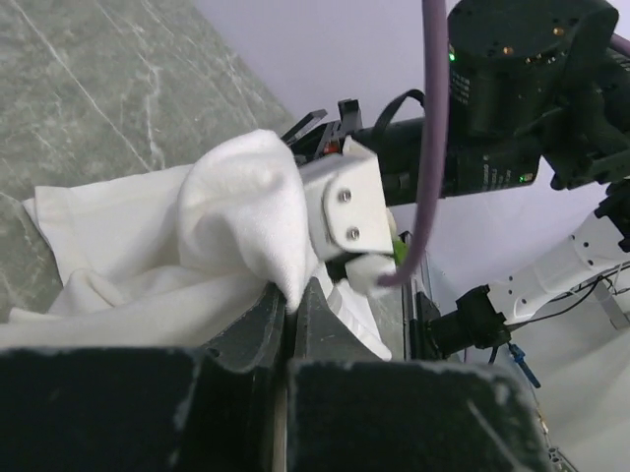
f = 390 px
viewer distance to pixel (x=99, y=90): 37.7 centimeters.
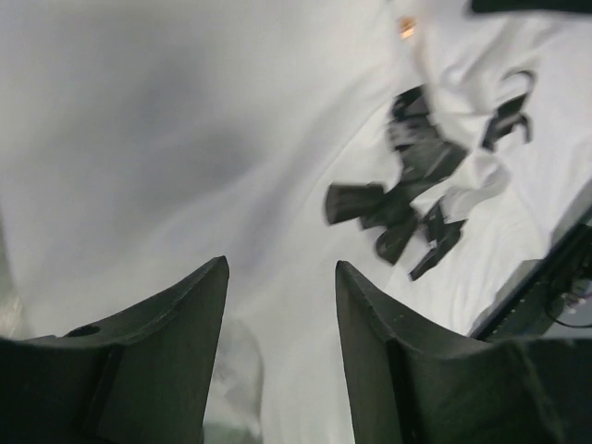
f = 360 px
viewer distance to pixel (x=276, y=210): 21.8 centimeters.
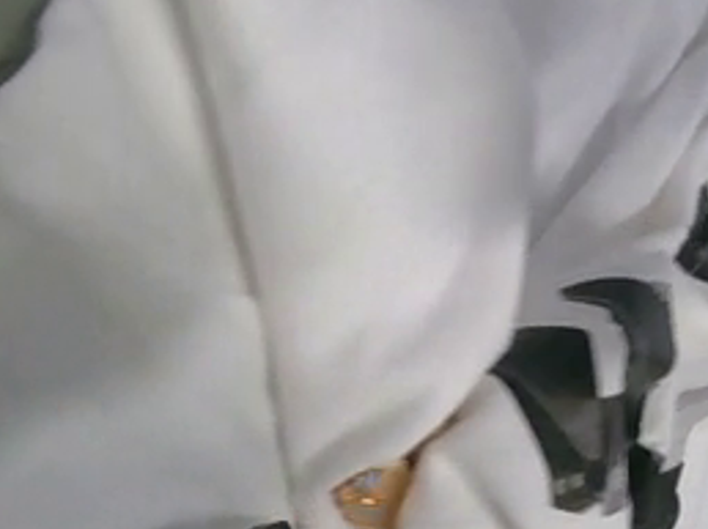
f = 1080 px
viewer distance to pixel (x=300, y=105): 21.7 centimeters.
